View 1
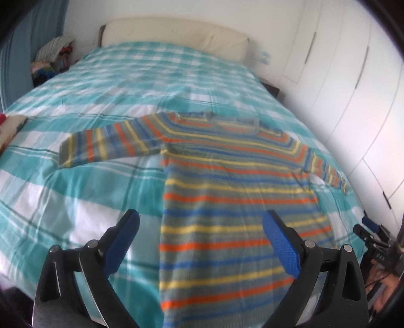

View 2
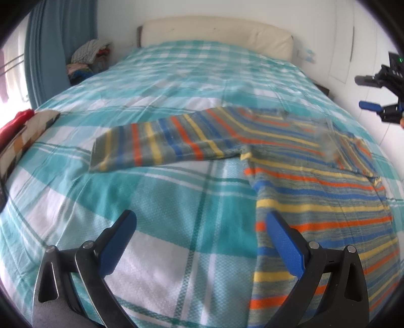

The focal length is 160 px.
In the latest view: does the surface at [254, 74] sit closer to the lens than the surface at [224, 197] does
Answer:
No.
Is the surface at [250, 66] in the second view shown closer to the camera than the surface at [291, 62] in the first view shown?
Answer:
Yes.
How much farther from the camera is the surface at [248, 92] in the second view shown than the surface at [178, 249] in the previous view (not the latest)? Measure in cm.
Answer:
24.5
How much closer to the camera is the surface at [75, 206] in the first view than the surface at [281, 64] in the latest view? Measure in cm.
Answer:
84.7
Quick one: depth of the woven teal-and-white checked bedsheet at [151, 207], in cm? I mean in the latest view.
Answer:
15.9
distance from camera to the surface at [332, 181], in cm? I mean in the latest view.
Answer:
18.6
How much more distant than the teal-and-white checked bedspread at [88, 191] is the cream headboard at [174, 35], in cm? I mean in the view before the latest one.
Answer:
91.3
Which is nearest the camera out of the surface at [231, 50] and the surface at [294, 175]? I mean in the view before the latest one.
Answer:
surface at [294, 175]
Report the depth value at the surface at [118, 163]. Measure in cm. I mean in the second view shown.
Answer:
20.3
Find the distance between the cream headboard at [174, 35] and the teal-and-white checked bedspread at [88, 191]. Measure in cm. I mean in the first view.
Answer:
162.7
